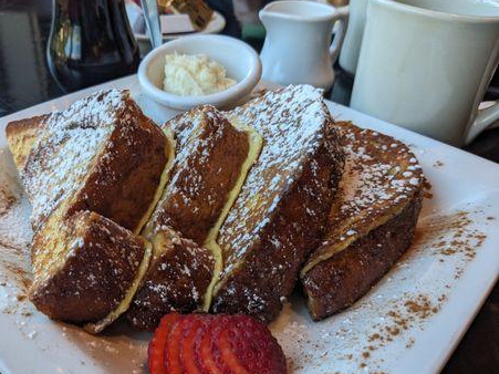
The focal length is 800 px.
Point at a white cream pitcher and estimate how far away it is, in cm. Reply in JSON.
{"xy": [301, 42], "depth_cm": 52.0}
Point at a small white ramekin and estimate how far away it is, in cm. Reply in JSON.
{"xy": [218, 52], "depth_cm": 51.0}
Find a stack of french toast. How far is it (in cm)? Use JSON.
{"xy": [208, 208], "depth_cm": 38.4}
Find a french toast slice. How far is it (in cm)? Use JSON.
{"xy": [278, 200], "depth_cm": 36.1}
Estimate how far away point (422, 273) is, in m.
0.361
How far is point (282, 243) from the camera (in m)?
0.359
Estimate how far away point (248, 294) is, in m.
0.359
